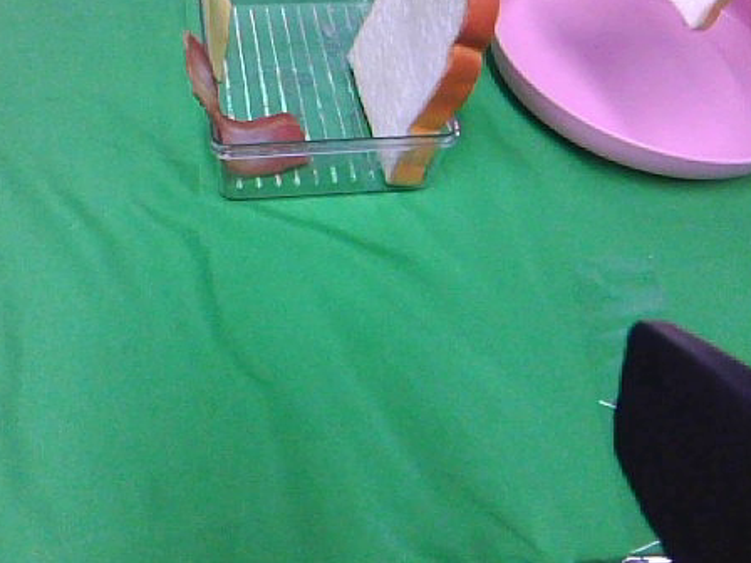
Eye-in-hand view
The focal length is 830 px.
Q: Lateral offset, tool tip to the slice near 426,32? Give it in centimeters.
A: Right: 7.9 cm.
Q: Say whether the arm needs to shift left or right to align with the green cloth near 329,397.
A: Right.
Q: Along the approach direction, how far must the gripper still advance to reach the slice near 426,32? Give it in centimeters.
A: Around 32.5 cm.
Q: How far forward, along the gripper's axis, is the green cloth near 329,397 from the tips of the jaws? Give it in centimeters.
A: Around 22.3 cm.
